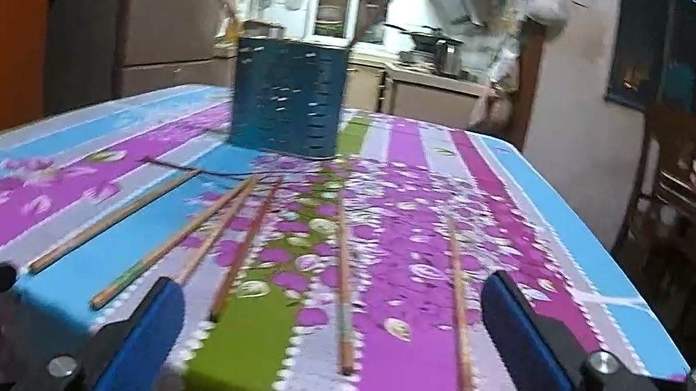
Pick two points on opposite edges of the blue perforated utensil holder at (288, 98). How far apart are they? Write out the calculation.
Real size: about 14.0 cm
Edges: (233, 89), (341, 104)
Size in pixels = sqrt((341 - 233)^2 + (104 - 89)^2) = 109 px
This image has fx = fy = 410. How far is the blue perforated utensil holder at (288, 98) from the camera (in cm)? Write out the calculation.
Distance = focal length * real size / size in pixels = 410 * 14.0 / 109 = 52.7 cm
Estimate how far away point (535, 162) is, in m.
1.600
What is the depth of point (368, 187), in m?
0.443
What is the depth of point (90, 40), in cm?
98.5
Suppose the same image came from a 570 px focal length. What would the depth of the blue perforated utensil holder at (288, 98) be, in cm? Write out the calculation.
Distance = focal length * real size / size in pixels = 570 * 14.0 / 109 = 73.2 cm
